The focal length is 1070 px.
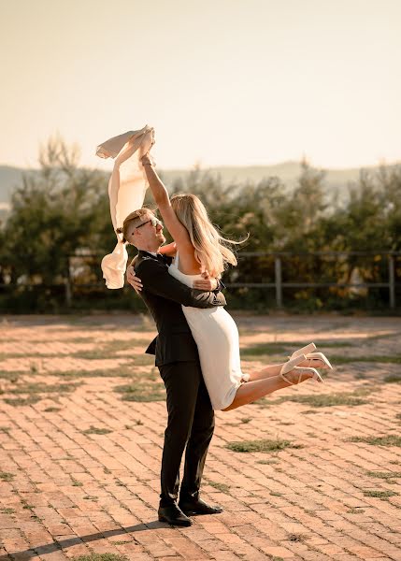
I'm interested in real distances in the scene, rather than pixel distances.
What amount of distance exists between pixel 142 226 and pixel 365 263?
16.7 metres

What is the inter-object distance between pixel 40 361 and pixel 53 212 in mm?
9587

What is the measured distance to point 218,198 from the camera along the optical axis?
79.4 ft

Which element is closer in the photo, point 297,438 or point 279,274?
point 297,438

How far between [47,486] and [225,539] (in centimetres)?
188

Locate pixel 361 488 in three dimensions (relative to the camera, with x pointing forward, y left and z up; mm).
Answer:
(7516, -1125, -1455)

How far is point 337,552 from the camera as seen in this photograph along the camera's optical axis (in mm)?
6020

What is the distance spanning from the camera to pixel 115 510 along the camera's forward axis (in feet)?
23.1

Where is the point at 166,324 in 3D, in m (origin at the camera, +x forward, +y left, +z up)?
(6.59, 0.21, -0.27)

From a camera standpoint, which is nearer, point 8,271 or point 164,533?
point 164,533

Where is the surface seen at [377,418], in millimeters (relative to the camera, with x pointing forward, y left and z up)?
(10180, -1674, -1306)

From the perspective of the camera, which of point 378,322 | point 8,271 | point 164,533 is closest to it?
point 164,533

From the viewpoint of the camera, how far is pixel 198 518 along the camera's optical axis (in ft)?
22.3

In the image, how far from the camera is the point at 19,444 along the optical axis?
924 centimetres

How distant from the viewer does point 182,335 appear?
258 inches

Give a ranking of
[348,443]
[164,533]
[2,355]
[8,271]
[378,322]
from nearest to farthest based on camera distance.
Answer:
[164,533]
[348,443]
[2,355]
[378,322]
[8,271]

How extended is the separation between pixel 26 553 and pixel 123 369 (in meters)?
7.90

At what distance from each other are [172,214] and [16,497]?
2.35 metres

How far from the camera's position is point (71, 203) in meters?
24.5

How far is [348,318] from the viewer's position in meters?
21.7

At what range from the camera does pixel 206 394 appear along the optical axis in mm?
6785

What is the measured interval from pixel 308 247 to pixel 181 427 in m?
17.0

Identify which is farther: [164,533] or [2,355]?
[2,355]
